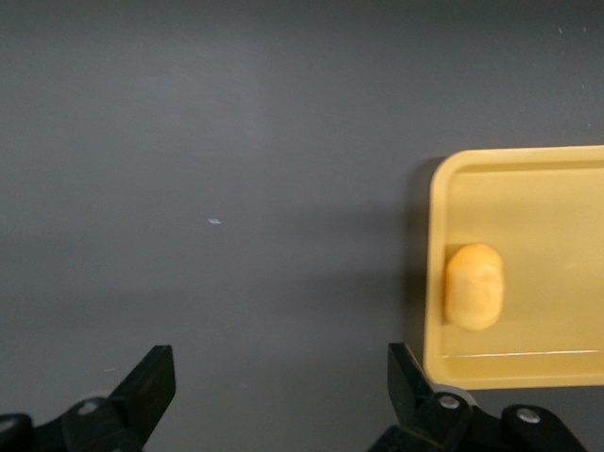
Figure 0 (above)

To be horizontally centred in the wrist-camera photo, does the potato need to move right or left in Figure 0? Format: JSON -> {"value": "left"}
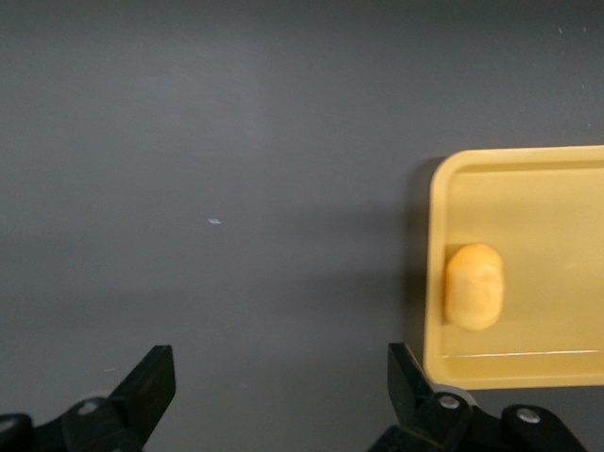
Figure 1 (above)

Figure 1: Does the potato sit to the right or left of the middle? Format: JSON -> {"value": "right"}
